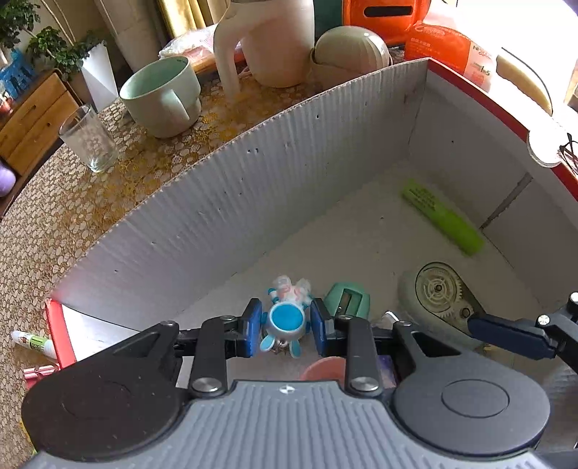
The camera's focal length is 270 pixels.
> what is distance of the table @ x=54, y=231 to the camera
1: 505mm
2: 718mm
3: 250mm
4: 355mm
3
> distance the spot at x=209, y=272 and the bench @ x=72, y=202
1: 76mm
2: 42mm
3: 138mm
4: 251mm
4
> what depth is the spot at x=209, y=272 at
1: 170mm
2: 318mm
1
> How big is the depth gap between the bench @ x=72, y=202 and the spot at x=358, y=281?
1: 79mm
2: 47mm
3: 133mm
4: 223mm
1
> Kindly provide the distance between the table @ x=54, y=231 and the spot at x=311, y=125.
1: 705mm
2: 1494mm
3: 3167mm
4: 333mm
4
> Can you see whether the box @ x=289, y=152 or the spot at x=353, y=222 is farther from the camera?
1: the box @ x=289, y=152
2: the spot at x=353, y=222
2
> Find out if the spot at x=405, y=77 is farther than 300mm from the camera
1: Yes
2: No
2
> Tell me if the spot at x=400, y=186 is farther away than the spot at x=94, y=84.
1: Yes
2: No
2
